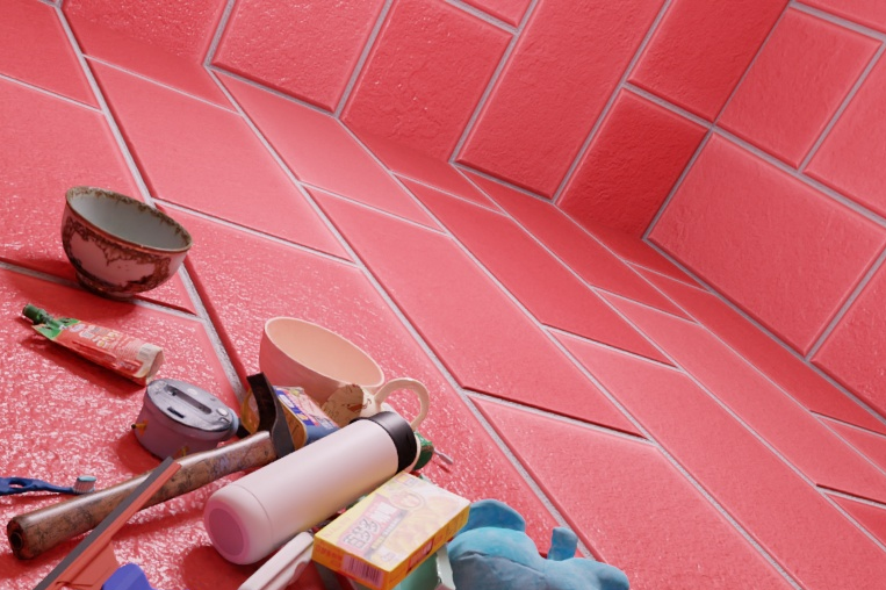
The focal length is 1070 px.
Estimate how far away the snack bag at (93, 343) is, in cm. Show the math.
Edges: (22, 313), (162, 363)
True span across the view ≈ 15.6 cm
Apparent span = √((162 − 22)² + (363 − 313)²) = 149 px
Depth = focal length × true span / apparent span = 1070 × 15.6 / 149 = 112.0 cm
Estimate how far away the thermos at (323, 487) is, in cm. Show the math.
Edges: (209, 538), (415, 434)
True span across the view ≈ 21.1 cm
Apparent span = √((415 − 209)² + (538 − 434)²) = 231 px
Depth = focal length × true span / apparent span = 1070 × 21.1 / 231 = 97.7 cm
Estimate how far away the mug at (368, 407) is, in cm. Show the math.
Edges: (334, 391), (434, 454)
True span across the view ≈ 12.6 cm
Apparent span = √((434 − 334)² + (454 − 391)²) = 118 px
Depth = focal length × true span / apparent span = 1070 × 12.6 / 118 = 114.3 cm
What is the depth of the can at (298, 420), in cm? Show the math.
Edges: (246, 393), (338, 429)
True span across the view ≈ 10.1 cm
Apparent span = √((338 − 246)² + (429 − 393)²) = 99 px
Depth = focal length × true span / apparent span = 1070 × 10.1 / 99 = 109.2 cm
